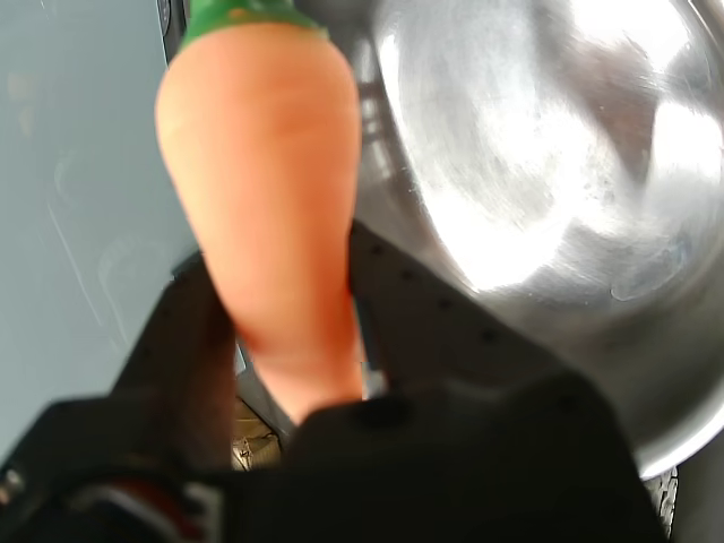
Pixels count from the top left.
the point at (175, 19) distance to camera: 34.0 centimeters
